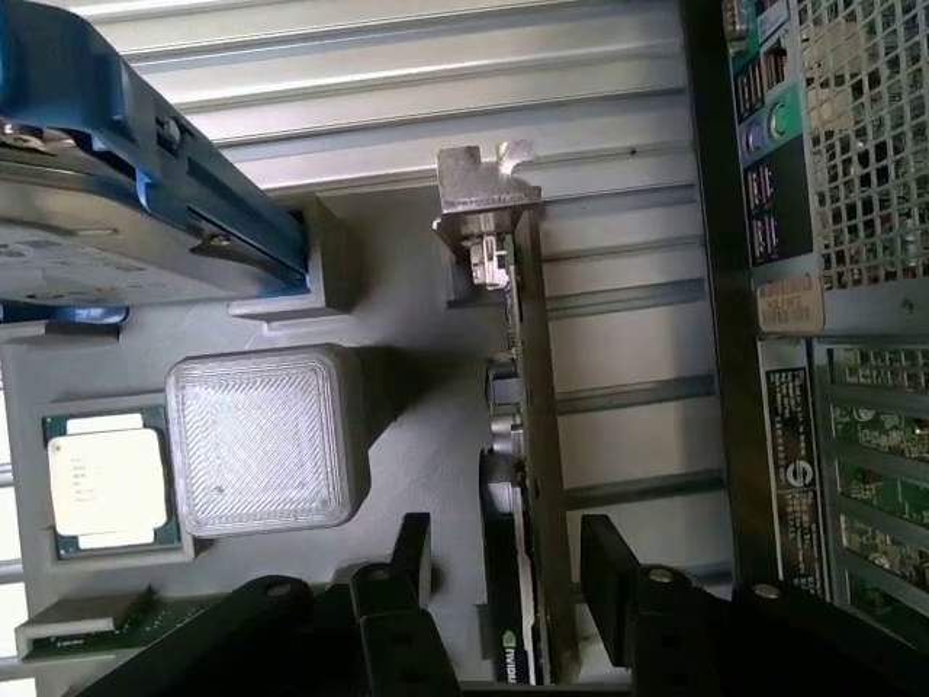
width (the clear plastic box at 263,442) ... 30 mm.
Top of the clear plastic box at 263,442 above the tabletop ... 147 mm.
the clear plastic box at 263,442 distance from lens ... 86 mm.
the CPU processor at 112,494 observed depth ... 211 mm.
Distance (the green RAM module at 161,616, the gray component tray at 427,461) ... 116 mm.
